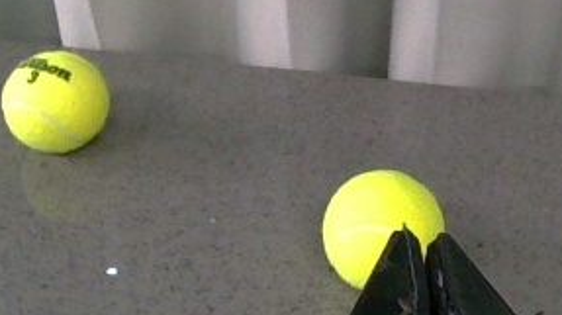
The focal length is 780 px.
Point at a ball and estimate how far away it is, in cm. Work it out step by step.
Pixel: (55, 98)
Opposite edges: (2, 102), (108, 102)
Span in pixels = 108 - 2 = 106 px
Real span ≈ 6.7 cm
Depth = focal length · real span / span in pixels = 780 · 6.7 / 106 = 49.3 cm
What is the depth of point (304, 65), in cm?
63.7
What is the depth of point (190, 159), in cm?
53.2
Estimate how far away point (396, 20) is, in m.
0.611
